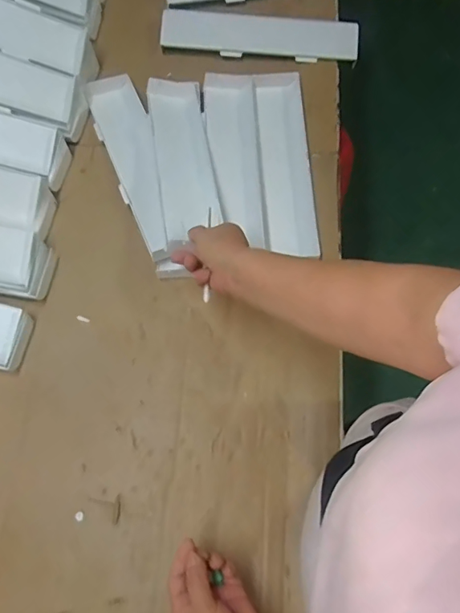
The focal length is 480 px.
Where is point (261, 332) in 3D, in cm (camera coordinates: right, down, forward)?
(4.2, 3.5, 64.1)

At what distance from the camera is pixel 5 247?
2.116 ft

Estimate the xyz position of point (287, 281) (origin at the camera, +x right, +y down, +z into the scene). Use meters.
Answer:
(0.055, -0.024, 0.455)

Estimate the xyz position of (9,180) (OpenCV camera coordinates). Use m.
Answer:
(-0.303, -0.173, 0.661)

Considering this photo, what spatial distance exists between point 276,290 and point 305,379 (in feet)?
0.640

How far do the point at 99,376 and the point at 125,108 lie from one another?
0.421m

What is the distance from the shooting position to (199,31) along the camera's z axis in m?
0.799

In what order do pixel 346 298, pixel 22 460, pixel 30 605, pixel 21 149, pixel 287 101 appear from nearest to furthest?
pixel 346 298, pixel 30 605, pixel 22 460, pixel 21 149, pixel 287 101

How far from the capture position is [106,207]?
0.722m

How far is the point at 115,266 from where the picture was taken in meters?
0.686

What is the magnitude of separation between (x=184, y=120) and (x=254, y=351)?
373 millimetres

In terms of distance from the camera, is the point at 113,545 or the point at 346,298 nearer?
the point at 346,298

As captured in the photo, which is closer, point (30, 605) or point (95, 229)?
point (30, 605)

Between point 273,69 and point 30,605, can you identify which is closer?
point 30,605

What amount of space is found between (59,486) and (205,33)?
724 mm

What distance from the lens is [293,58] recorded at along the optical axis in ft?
2.641

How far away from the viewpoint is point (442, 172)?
163.9cm

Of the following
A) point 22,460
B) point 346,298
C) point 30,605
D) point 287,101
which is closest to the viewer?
point 346,298

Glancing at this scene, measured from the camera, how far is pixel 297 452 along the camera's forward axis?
59.9cm

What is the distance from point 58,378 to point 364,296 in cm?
41.5

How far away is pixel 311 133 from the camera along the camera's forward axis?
760 mm

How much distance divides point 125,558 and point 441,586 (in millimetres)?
442

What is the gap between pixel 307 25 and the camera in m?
0.802
